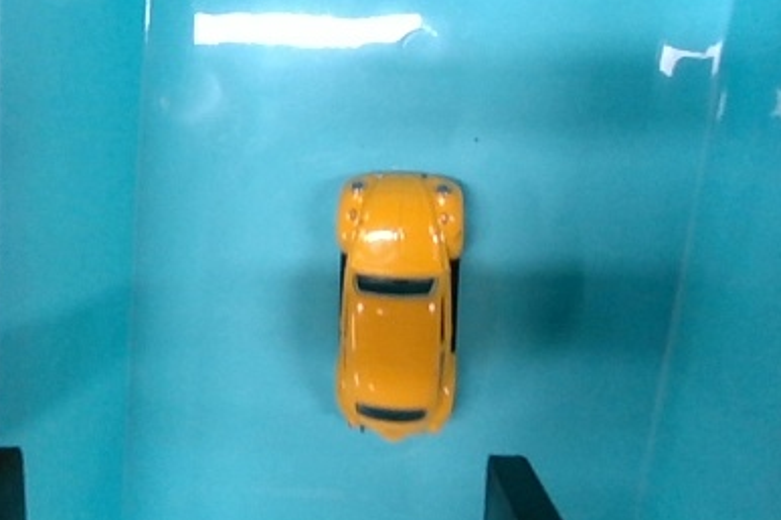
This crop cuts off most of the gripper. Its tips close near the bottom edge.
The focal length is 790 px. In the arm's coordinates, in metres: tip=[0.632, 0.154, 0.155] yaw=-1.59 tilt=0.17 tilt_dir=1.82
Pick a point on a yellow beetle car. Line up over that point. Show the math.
Yellow beetle car: pixel (401, 223)
Going straight down, the gripper lands at: (335, 322)
Offset right in the image ≈ 0.024 m
Offset up in the image ≈ 0.037 m
Image right, in the arm's axes = (cos(yaw), sin(yaw)) = (cos(-1.59), sin(-1.59)) = (-0.019, -1.000)
Image up, in the arm's axes = (-sin(yaw), cos(yaw)) = (1.000, -0.019)
Move = offset right · image right + offset up · image up = 0.024 · (-0.019, -1.000) + 0.037 · (1.000, -0.019) = (0.037, -0.025) m
Target = tip + move = (0.632, 0.154) + (0.037, -0.025) = (0.669, 0.129) m
Length of the move = √(0.037² + (-0.025)²) = 0.045 m
Already lined up (within 0.02 m)? 0.045 ≥ 0.02, so no
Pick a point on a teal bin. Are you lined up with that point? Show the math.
Teal bin: pixel (638, 21)
Going straight down, the gripper lands at: (335, 322)
Offset right in the image ≈ 0.110 m
Offset up in the image ≈ 0.109 m
Image right, in the arm's axes = (cos(yaw), sin(yaw)) = (cos(-1.59), sin(-1.59)) = (-0.019, -1.000)
Image up, in the arm's axes = (-sin(yaw), cos(yaw)) = (1.000, -0.019)
Move = offset right · image right + offset up · image up = 0.110 · (-0.019, -1.000) + 0.109 · (1.000, -0.019) = (0.107, -0.112) m
Target = tip + move = (0.632, 0.154) + (0.107, -0.112) = (0.739, 0.042) m
Length of the move = √(0.107² + (-0.112)²) = 0.155 m
Lined up (within 0.02 m)? 0.155 ≥ 0.02, so no
